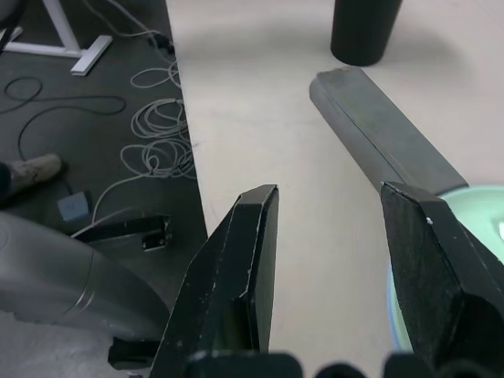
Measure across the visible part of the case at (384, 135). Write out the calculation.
Actual size: about 5.1 cm
Edge pixels: (357, 162), (406, 116)
Apparent size = sqrt((406 - 357)^2 + (162 - 116)^2) = 67 px
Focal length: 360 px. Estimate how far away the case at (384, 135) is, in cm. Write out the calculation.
Distance = focal length * actual size / apparent size = 360 * 5.1 / 67 = 27.4 cm
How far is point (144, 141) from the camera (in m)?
1.11
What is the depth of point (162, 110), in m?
1.20
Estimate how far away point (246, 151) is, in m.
0.27
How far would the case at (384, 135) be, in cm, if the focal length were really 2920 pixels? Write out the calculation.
Distance = focal length * actual size / apparent size = 2920 * 5.1 / 67 = 222.3 cm
